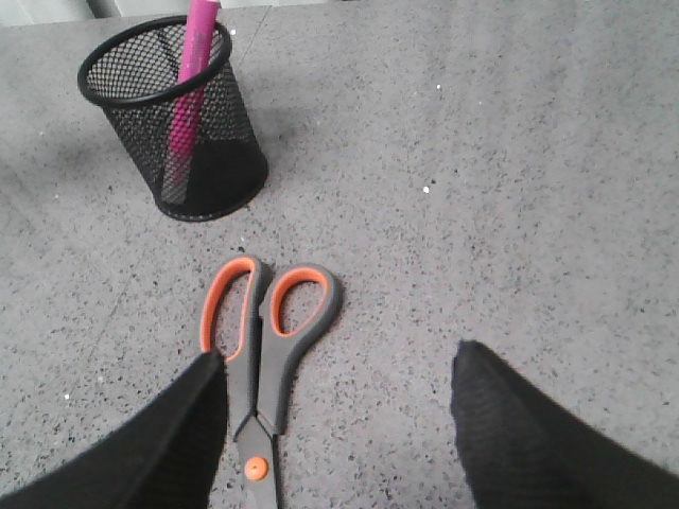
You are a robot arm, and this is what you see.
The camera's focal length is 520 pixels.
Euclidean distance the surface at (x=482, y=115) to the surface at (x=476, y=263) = 13.4 cm
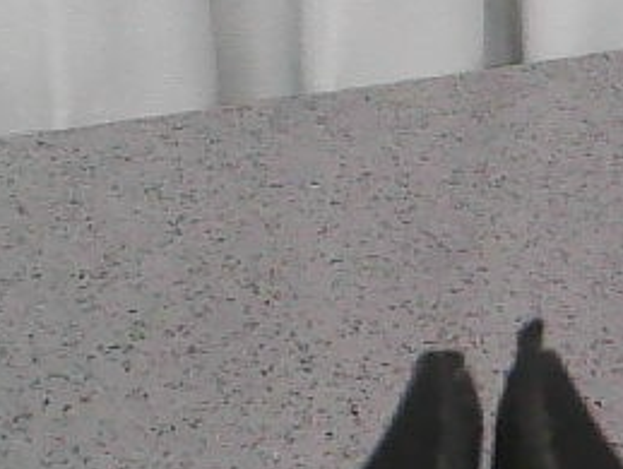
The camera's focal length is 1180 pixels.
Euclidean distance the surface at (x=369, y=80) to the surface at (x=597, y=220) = 13.8 cm
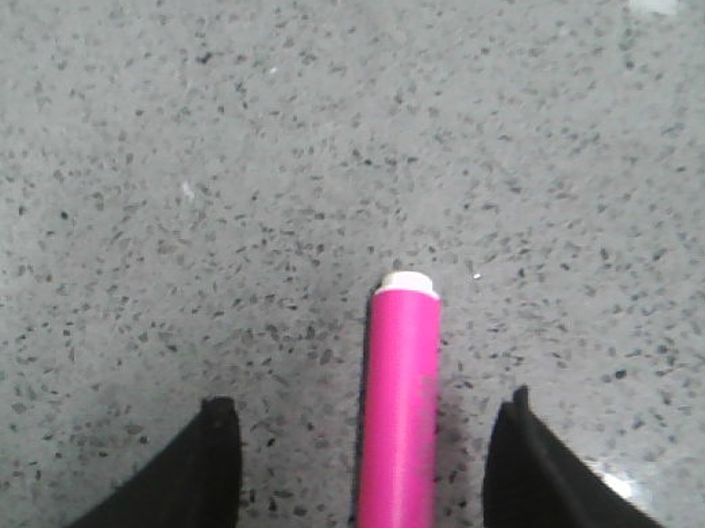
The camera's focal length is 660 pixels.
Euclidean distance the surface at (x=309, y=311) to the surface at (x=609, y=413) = 7.2 cm
